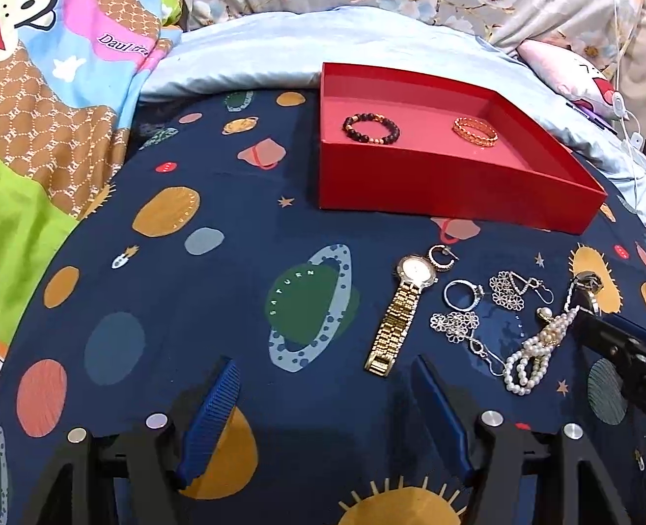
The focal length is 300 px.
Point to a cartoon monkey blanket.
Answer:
(4, 83)

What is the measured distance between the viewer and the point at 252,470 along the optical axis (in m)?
0.096

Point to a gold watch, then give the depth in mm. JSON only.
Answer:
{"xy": [400, 314], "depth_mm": 146}

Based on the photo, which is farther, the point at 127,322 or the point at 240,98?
the point at 240,98

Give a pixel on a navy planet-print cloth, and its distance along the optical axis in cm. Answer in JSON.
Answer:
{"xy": [225, 279], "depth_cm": 15.6}

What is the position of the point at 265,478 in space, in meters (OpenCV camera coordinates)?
(-0.023, 0.084, 0.095)

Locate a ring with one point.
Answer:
(463, 295)

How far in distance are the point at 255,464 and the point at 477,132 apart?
385 mm

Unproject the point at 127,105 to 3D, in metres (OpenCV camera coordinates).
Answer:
(-0.253, -0.208, 0.294)

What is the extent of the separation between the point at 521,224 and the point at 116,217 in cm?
30.9

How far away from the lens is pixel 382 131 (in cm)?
27.9

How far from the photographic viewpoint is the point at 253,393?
0.118m

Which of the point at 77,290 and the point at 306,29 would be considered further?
the point at 306,29

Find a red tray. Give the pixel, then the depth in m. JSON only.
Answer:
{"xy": [446, 191], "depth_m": 0.177}

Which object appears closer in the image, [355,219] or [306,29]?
[355,219]

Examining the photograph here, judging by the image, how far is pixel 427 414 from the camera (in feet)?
0.302

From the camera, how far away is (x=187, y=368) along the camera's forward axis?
123 mm

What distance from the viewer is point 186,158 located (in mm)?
243

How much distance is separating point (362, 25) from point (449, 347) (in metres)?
0.992

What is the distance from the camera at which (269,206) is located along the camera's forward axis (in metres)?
0.197

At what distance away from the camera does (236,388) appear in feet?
0.353

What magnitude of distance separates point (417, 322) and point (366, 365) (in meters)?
0.036
